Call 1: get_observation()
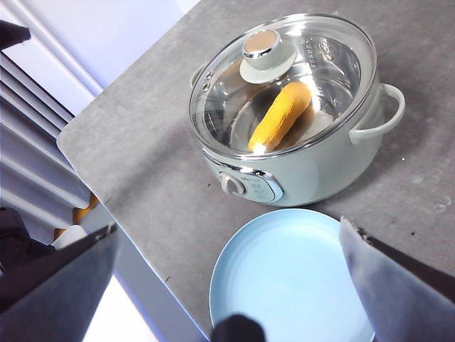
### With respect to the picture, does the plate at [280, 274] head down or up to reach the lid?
up

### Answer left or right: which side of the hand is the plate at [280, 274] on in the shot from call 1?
right

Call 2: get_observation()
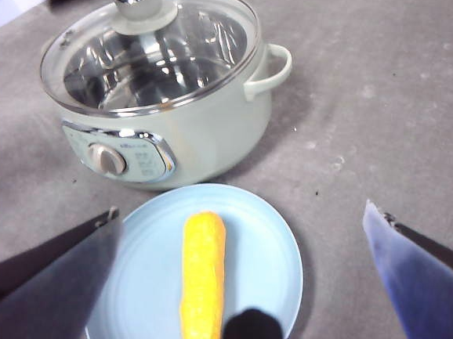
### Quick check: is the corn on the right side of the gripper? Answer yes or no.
no

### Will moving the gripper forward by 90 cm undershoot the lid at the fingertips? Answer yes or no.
no

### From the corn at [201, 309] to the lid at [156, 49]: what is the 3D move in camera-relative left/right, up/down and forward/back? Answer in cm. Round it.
9 left, 27 up, 19 forward

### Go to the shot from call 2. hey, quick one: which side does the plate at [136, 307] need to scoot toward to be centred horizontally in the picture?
right

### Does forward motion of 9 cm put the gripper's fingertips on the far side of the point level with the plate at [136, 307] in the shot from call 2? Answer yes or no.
no

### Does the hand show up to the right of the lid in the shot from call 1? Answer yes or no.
no

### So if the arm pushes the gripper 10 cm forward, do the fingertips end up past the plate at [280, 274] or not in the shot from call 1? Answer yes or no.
no

